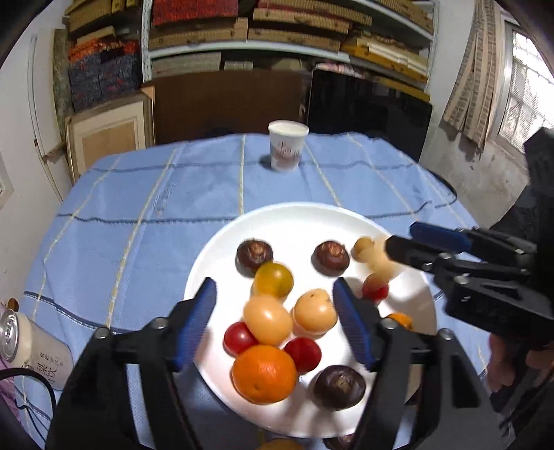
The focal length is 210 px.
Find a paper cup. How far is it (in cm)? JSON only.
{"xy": [288, 145], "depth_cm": 35.0}
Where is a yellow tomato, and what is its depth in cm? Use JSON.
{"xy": [273, 279], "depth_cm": 18.3}
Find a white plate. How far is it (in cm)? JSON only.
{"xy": [287, 221], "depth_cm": 26.1}
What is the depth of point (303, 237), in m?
0.261
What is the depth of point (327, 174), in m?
0.404
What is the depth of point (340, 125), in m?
1.115
